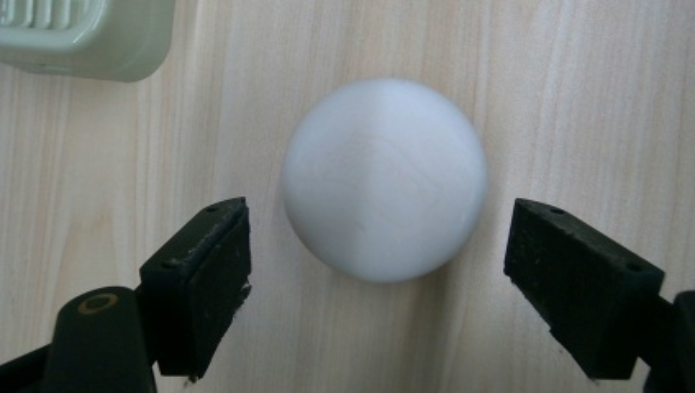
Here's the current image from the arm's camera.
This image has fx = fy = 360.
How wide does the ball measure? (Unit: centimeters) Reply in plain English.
6.2 cm wide.
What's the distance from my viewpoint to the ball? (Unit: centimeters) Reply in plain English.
Roughly 10.7 cm.
